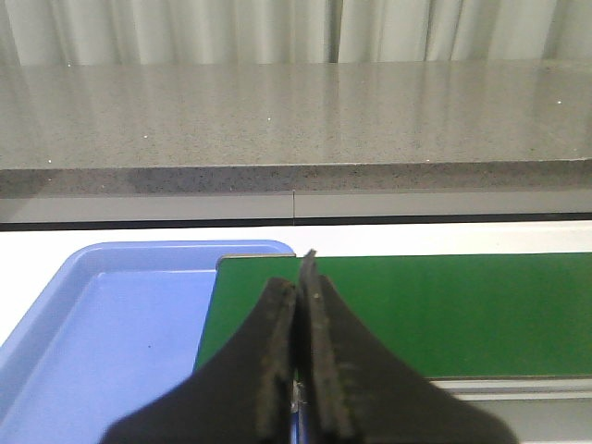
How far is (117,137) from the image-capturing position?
27.04 inches

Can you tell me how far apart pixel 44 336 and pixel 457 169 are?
504 mm

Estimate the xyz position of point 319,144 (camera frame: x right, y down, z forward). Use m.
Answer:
(0.033, -0.082, 0.653)

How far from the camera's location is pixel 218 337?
1.189 feet

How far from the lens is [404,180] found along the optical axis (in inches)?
23.66

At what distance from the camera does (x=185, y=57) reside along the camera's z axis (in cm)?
114.6

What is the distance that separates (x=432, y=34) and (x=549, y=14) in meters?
0.276

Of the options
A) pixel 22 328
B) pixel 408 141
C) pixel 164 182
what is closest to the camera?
pixel 22 328

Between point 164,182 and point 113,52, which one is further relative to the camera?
point 113,52

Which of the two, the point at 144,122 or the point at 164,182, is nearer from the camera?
the point at 164,182

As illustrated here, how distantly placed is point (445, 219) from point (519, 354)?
12.30 inches

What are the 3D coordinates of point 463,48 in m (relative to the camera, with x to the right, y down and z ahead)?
(0.412, -0.377, 1.128)

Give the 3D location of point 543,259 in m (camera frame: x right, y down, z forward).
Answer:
(0.235, 0.055, 0.435)

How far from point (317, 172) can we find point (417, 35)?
0.680 metres

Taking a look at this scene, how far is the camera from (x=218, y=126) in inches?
28.72

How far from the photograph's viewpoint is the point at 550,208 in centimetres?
62.7

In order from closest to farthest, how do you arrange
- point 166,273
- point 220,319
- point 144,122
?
1. point 220,319
2. point 166,273
3. point 144,122

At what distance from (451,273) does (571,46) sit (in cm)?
100.2

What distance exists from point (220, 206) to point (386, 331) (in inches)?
13.03

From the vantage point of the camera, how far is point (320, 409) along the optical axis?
6.5 cm

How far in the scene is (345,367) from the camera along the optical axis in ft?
0.231

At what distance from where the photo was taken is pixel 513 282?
409 millimetres

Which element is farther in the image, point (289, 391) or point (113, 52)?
point (113, 52)
